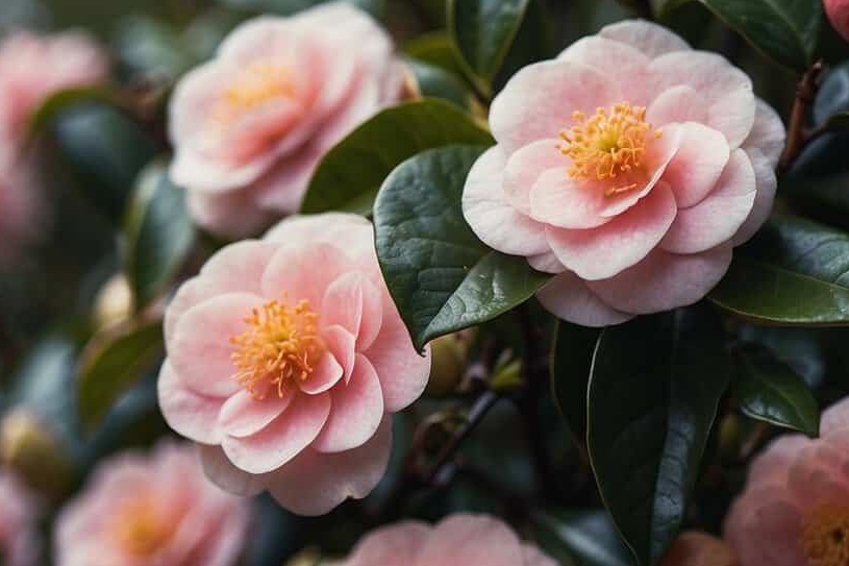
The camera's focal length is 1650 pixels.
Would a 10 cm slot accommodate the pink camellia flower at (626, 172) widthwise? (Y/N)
Y.

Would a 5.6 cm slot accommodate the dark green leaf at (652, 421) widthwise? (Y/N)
Y.

